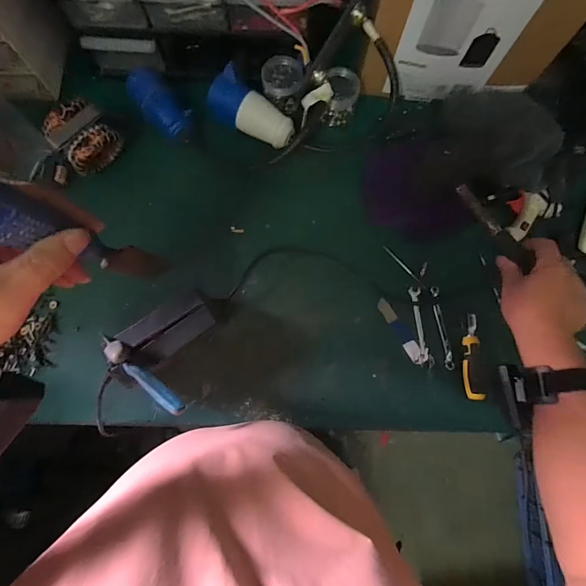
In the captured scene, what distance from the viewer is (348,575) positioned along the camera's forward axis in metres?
0.221

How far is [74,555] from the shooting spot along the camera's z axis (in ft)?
0.773

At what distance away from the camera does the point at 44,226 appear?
191 mm

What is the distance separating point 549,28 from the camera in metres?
0.445

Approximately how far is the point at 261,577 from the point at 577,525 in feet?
0.851

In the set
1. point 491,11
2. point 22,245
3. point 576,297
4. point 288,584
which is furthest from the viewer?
point 491,11

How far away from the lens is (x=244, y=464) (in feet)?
0.985

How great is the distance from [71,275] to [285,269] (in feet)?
1.001

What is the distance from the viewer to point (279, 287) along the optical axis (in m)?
0.509

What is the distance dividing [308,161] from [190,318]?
0.326 m

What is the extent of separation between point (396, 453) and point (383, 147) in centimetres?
120.5

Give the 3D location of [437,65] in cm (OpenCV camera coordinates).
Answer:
(21.7, -34.2, 51.3)

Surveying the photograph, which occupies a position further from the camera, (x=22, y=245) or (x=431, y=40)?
(x=431, y=40)

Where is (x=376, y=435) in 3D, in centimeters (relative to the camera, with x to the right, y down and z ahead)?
(31.5, 53.5, 128.1)

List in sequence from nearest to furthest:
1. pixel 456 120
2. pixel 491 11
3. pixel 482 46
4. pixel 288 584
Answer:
pixel 288 584, pixel 491 11, pixel 482 46, pixel 456 120

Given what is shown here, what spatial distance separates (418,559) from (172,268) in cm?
137.2

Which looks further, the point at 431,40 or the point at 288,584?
the point at 431,40

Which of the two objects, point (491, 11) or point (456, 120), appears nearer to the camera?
point (491, 11)

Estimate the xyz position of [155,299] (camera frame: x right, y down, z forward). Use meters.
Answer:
(-0.204, 0.010, 0.504)

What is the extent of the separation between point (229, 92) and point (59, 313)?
1.377 feet

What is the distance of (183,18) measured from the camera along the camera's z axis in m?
0.487

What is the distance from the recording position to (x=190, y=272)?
0.513m

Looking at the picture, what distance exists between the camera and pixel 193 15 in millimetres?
484
